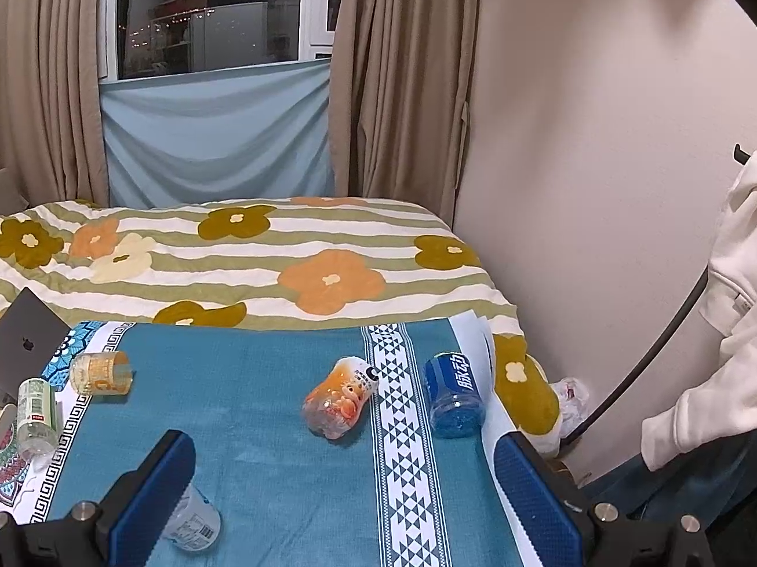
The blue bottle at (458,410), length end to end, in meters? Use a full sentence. The length of the blue bottle at (458,410) is about 0.103 meters.
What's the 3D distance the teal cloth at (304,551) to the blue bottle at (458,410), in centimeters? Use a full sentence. Taking depth into account, the teal cloth at (304,551) and the blue bottle at (458,410) are 22.3 centimeters apart.
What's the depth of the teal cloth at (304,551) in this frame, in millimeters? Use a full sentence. The camera sees the teal cloth at (304,551) at a depth of 300 millimeters.
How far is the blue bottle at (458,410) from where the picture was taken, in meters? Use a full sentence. The estimated depth of the blue bottle at (458,410) from the camera is 0.375 meters.
